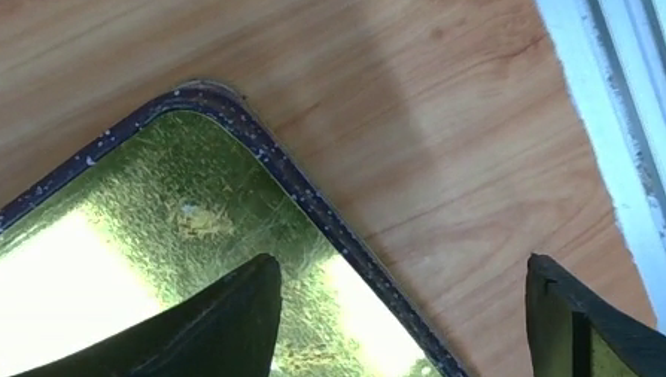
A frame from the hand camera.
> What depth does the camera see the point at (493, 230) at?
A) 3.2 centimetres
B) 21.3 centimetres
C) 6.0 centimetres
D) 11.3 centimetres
B)
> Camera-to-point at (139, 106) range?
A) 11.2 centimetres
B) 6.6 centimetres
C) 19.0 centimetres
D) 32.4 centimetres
C)
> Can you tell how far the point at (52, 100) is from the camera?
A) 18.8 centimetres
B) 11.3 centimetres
A)
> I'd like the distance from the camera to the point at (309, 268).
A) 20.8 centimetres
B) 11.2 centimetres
A)
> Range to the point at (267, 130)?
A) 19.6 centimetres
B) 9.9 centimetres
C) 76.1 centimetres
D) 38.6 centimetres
A)
